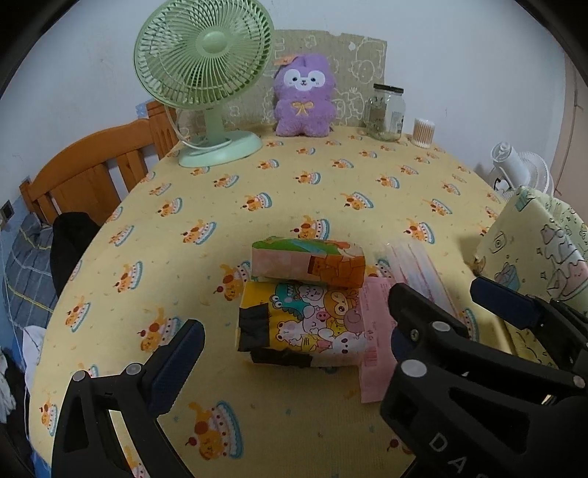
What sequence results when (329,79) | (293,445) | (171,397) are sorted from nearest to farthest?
(171,397)
(293,445)
(329,79)

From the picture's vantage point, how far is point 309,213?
240 millimetres

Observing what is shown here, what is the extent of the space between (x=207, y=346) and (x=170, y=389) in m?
0.070

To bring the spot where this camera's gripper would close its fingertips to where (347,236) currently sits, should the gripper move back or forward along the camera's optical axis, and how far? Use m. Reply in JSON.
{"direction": "forward", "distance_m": 0.084}

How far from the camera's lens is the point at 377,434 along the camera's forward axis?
0.312 ft

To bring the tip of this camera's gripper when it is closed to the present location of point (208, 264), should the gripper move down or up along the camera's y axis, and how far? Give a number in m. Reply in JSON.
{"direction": "up", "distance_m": 0.029}

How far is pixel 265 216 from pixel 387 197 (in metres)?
0.156

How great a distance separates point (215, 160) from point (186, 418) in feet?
1.240

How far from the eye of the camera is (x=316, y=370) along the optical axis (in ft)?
0.418

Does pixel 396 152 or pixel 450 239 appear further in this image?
pixel 396 152

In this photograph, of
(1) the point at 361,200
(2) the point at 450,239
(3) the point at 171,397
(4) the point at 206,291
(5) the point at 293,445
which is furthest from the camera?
(1) the point at 361,200

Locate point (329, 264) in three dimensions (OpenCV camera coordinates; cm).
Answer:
(2.0, 0.4, 13.3)

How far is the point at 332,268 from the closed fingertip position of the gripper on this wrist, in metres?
0.035

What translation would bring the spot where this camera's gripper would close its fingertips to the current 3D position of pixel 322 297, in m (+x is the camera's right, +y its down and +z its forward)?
(0.016, -0.010, 0.006)

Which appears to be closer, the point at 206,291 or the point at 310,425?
the point at 310,425

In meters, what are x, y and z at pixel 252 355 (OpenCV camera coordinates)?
(-0.025, 0.054, 0.116)

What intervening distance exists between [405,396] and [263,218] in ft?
0.699

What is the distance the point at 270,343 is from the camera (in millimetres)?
115

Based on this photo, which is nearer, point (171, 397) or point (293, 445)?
point (171, 397)

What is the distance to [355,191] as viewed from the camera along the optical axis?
10.87 inches

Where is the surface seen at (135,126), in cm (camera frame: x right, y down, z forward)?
(-44.6, -36.4, 42.9)

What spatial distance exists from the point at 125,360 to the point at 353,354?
162 mm

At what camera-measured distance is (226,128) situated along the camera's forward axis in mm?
513

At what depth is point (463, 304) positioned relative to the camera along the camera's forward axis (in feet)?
0.502

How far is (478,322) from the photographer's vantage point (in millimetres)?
139

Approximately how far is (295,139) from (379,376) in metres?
0.465

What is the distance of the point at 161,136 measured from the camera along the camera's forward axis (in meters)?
0.466
